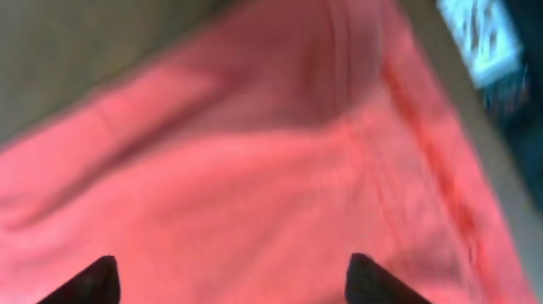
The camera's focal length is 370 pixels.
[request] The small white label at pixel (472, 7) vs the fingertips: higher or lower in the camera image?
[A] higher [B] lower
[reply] [A] higher
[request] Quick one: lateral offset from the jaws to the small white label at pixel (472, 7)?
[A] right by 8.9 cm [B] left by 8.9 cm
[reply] [A] right by 8.9 cm
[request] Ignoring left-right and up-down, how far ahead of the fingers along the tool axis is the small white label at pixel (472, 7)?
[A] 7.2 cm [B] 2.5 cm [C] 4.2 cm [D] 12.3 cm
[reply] [A] 7.2 cm
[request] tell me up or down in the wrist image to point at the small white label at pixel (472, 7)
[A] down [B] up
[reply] [B] up
